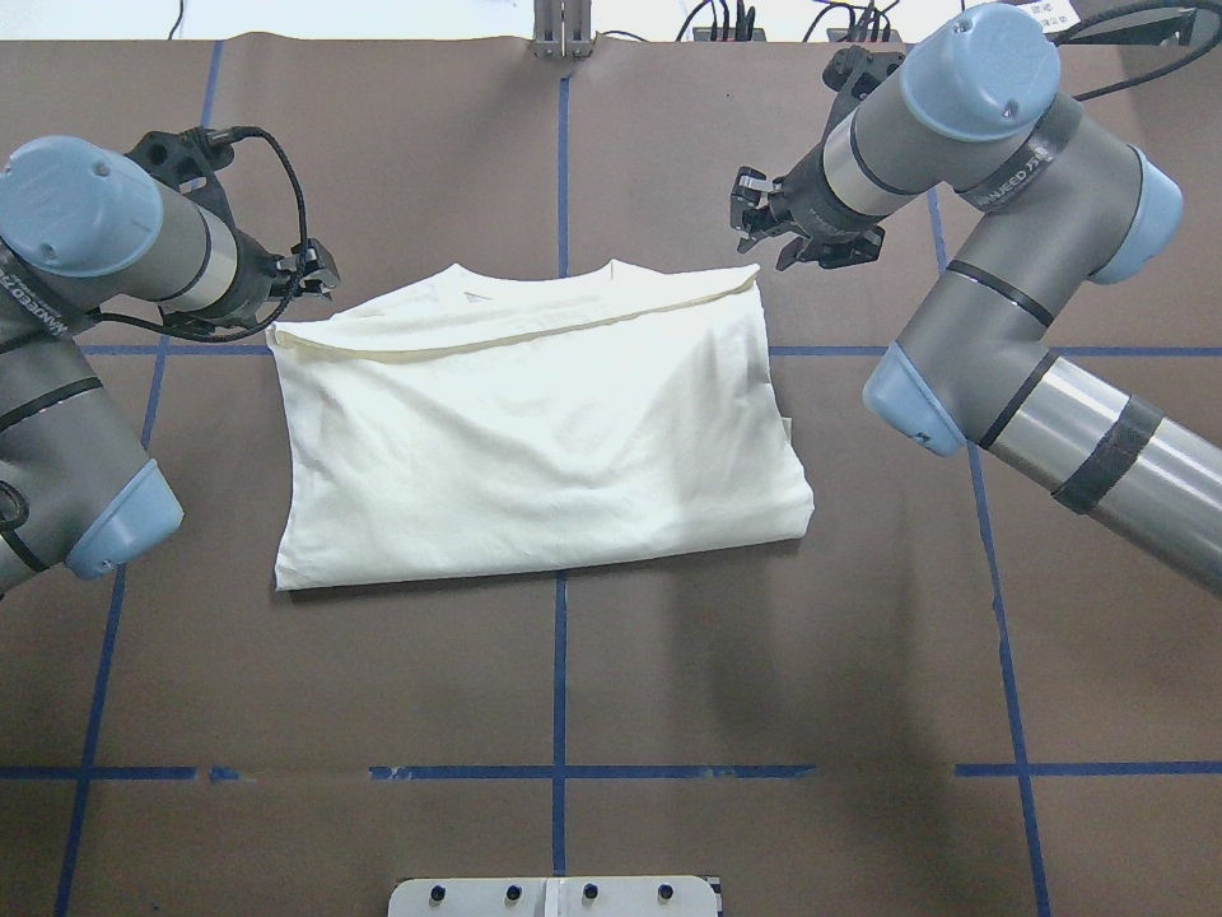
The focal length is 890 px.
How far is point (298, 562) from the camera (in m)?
0.80
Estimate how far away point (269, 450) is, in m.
0.86
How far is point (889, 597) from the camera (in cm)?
81.7
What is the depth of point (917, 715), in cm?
77.9
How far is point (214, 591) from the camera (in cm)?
80.8
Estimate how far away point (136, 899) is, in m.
0.71
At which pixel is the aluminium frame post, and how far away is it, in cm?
(561, 28), 99.1 cm
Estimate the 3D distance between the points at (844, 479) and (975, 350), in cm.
31.0
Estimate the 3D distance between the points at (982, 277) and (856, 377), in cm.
33.7
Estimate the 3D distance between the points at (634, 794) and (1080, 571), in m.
0.46
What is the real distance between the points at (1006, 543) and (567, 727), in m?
0.44
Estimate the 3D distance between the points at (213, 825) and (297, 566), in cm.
22.2
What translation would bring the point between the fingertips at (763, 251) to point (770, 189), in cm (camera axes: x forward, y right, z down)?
-11.0, -1.6, -2.5
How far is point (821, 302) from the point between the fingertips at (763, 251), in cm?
13.5
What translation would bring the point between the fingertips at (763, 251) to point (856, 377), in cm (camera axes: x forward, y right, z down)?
7.0, 10.7, 11.0
